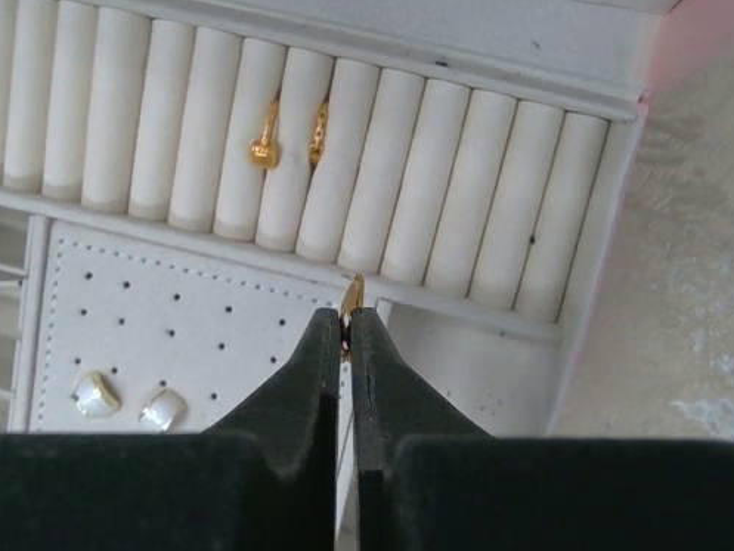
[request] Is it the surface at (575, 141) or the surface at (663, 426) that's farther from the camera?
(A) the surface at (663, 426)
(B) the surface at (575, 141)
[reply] (A)
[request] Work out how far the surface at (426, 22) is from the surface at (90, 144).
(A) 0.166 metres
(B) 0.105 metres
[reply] (B)
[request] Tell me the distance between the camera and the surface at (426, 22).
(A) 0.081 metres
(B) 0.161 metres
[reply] (B)
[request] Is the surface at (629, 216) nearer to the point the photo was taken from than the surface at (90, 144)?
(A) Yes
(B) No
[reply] (B)
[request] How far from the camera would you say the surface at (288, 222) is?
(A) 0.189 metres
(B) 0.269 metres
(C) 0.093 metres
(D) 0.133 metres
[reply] (A)
